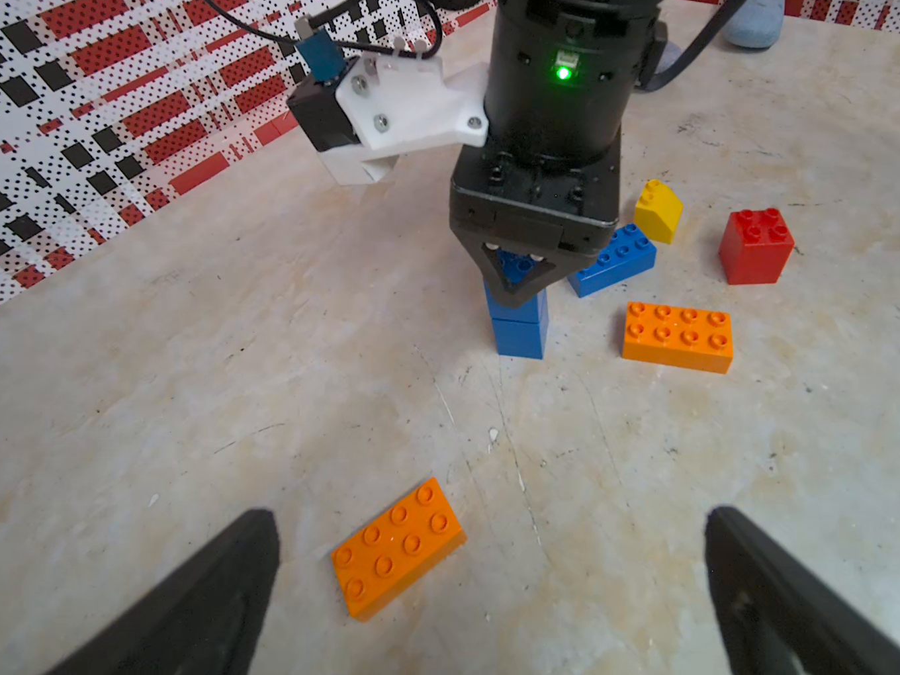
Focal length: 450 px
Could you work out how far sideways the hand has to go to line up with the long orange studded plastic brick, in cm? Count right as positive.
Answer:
-4.6
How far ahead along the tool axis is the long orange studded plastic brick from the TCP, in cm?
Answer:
8.4
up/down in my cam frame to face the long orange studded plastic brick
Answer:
down
